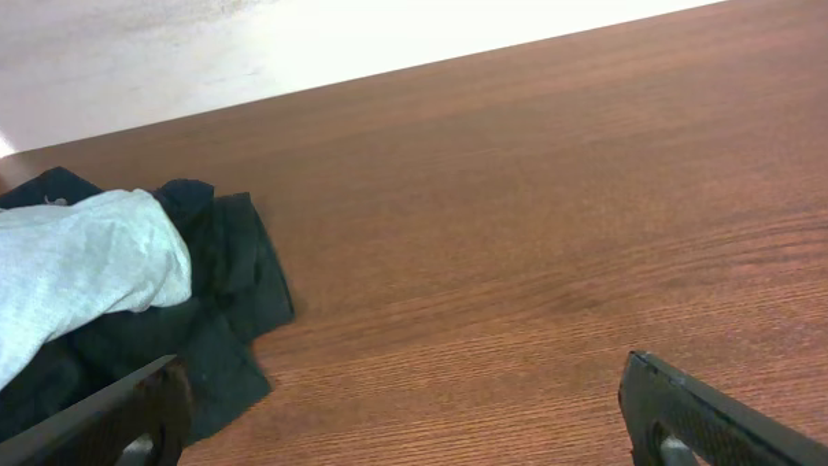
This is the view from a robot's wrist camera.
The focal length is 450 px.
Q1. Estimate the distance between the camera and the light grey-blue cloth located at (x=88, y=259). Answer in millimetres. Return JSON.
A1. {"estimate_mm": 269}

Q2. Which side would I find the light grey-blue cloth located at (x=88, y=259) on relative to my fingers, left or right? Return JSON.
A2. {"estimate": "left"}

